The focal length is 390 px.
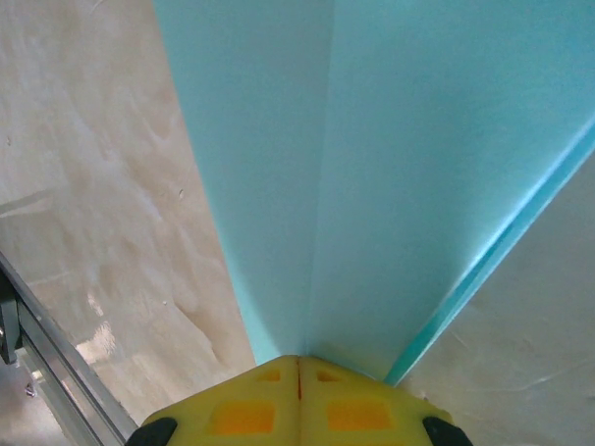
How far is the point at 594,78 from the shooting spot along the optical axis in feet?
0.160

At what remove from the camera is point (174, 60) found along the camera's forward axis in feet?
0.327

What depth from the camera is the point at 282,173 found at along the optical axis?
8.5 cm

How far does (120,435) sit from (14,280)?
136 millimetres

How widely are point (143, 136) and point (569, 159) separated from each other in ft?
0.349

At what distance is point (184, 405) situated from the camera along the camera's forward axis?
6.7 cm

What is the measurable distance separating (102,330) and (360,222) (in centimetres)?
14.7

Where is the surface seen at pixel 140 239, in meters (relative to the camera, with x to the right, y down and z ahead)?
(-0.053, 0.006, 0.131)

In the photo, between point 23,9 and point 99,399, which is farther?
point 99,399

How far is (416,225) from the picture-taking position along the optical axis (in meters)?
0.068

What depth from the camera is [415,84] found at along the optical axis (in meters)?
0.063

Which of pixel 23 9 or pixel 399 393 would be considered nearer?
pixel 399 393

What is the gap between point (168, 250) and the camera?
12.1 centimetres

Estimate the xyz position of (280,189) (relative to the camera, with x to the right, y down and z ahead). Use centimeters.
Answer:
(-0.4, -0.7, 8.6)

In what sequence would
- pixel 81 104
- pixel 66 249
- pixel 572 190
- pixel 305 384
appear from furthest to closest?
pixel 66 249 > pixel 81 104 > pixel 305 384 > pixel 572 190

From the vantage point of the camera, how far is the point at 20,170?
19.3 cm

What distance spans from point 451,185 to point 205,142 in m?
0.062

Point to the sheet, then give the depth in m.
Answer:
(375, 169), 0.070 m
